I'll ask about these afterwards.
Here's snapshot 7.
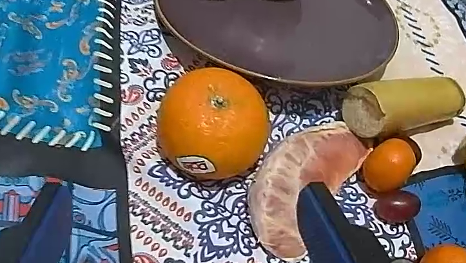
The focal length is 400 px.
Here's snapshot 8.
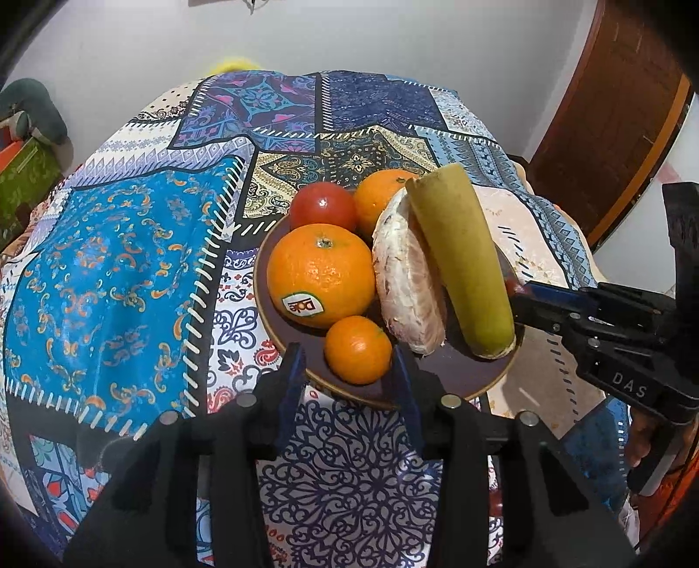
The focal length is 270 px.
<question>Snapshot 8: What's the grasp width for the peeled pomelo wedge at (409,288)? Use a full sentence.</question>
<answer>For the peeled pomelo wedge at (409,288), the width is 2.9 cm.</answer>
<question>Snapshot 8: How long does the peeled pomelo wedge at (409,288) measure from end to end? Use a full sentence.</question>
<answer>The length of the peeled pomelo wedge at (409,288) is about 8.1 cm.</answer>
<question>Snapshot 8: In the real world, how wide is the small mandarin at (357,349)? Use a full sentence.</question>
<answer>To grasp the small mandarin at (357,349), the gripper must open about 3.5 cm.</answer>
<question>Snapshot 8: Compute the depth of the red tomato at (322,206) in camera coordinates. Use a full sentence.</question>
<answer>The red tomato at (322,206) sits 16.7 cm from the camera.</answer>
